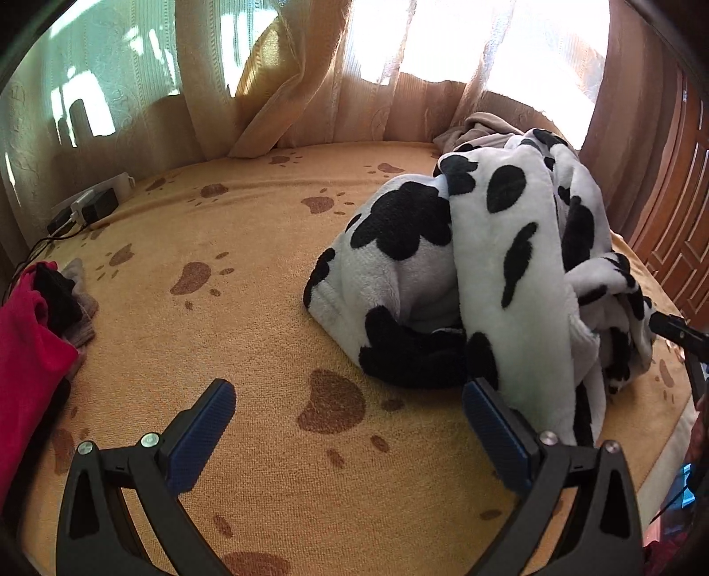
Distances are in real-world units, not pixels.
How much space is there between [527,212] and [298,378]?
159 mm

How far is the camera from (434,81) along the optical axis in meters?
0.376

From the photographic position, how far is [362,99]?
380mm

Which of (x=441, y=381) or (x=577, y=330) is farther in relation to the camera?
(x=441, y=381)

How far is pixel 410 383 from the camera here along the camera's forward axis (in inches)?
5.82

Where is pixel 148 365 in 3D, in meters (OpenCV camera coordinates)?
(-0.144, 0.046, 0.153)

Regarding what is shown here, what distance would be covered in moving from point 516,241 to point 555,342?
0.177 feet

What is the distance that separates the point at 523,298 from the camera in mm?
100

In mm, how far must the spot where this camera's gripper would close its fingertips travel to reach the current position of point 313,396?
35

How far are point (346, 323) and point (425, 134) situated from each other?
49.3 cm

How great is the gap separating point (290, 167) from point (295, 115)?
0.282 feet

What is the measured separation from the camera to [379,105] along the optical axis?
39.0 cm

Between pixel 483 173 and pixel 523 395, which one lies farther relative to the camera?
pixel 483 173

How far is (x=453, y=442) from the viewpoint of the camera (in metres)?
0.132

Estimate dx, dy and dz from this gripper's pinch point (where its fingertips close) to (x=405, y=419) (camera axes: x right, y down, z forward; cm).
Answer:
(3.3, 3.2, 1.2)

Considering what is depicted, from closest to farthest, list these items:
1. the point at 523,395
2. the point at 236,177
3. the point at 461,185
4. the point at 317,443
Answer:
the point at 523,395
the point at 317,443
the point at 461,185
the point at 236,177

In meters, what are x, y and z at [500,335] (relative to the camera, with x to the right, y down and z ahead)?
(0.069, 0.015, 0.110)

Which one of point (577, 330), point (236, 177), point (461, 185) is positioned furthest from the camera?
point (236, 177)

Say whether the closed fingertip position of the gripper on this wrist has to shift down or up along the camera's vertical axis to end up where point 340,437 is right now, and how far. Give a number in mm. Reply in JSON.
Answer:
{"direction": "down", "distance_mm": 39}

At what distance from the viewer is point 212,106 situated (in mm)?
314

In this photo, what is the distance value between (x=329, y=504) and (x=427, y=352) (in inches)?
3.97

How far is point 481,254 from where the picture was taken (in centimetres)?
13.0

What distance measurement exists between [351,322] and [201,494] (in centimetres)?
13.5

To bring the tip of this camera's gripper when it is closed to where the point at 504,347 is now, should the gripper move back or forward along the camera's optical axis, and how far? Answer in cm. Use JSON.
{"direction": "back", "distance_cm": 2.3}

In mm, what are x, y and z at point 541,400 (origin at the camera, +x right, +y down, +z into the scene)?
(78, 40, 84)

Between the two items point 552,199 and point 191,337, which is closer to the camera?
point 552,199

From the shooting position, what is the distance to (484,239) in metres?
0.131
